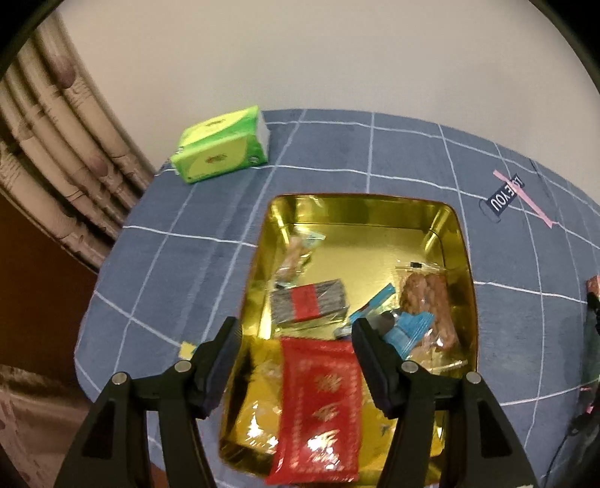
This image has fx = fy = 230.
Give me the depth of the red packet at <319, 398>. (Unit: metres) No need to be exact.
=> 0.13 meters
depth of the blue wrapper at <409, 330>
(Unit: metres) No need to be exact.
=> 0.15 meters
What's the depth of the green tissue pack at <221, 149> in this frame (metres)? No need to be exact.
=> 0.28 meters
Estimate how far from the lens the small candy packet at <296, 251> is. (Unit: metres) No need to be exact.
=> 0.22 meters
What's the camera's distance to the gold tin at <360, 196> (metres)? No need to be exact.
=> 0.20 meters
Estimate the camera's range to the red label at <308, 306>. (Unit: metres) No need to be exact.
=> 0.17 meters
